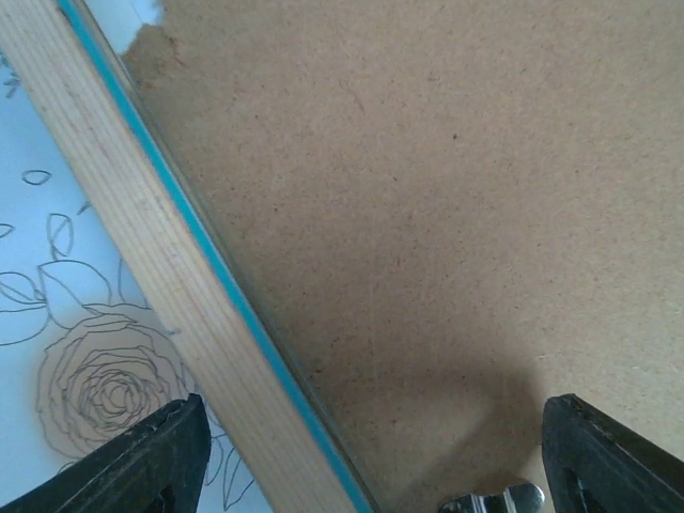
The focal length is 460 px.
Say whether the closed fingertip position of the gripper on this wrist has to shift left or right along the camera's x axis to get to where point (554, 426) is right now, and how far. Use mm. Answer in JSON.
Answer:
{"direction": "right", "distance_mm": 34}

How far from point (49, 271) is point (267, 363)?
0.197ft

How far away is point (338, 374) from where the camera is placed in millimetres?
102

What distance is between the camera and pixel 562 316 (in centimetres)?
10.1

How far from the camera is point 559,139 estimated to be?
0.337 feet

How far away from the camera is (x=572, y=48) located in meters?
0.103

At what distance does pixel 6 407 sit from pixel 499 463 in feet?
0.375

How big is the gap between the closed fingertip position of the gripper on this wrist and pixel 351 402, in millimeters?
9

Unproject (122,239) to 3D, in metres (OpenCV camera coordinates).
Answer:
(-0.042, -0.003, 0.091)

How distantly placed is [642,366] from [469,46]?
0.082 meters

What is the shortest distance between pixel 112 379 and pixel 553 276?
0.104 m

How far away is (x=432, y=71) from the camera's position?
104 mm

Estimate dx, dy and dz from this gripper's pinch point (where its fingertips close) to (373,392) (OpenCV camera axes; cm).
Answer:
(0.0, -0.4, 0.7)

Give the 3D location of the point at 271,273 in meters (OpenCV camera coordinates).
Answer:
(-0.015, 0.004, 0.103)

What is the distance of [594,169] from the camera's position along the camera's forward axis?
10.2 centimetres

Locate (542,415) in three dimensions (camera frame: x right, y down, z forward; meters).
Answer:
(0.045, 0.035, 0.101)

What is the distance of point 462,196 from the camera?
10.3 cm

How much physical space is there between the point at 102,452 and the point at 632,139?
121 mm

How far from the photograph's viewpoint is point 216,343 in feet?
0.298

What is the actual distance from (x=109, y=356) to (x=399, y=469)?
2.83 inches

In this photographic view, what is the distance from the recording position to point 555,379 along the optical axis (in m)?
0.101
